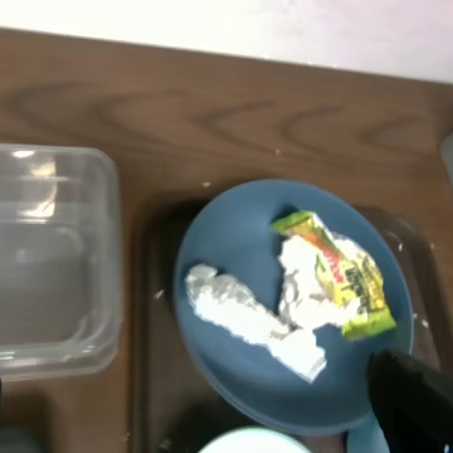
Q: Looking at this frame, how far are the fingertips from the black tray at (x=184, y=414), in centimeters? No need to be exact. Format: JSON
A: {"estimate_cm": 24}
